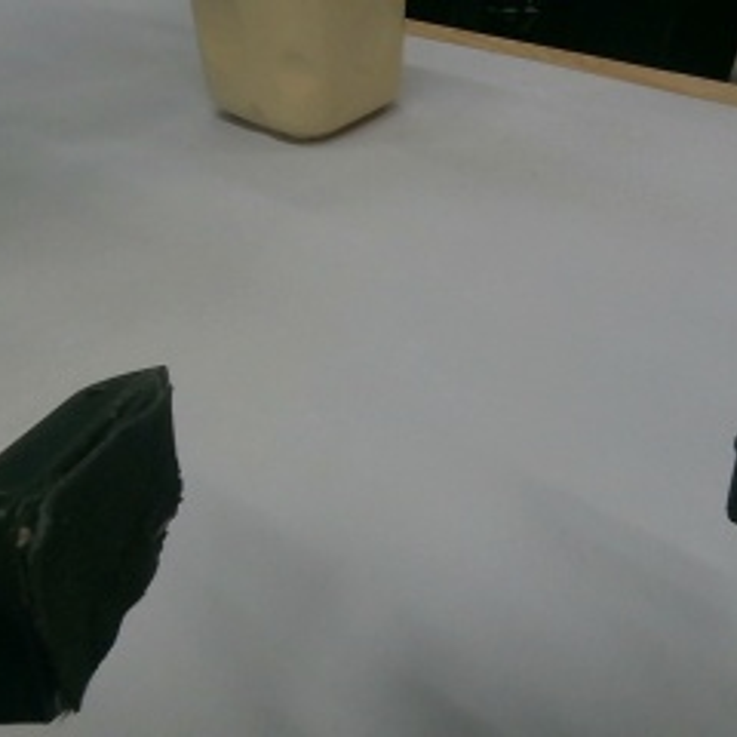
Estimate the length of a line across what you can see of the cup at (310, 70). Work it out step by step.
Real size ≈ 9.7 cm
Edge pixels: (204, 70), (400, 70)
Apparent size = 400 − 204 = 196 px
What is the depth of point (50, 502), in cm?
6.2
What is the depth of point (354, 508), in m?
0.17
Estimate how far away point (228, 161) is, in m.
0.31
